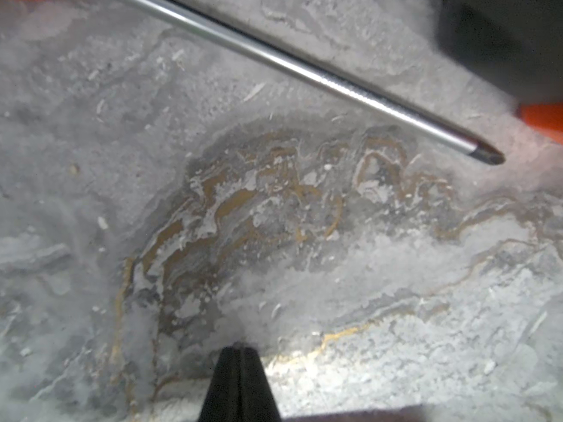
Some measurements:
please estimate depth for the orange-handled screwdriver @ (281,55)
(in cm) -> Depth: 8.8 centimeters.
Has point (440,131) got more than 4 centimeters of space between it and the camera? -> Yes
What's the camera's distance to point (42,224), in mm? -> That's 78 millimeters.
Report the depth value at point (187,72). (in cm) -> I'd say 8.4 centimeters.
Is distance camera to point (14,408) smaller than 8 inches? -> Yes
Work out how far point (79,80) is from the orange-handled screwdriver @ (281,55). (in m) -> Best guess: 0.060 meters.
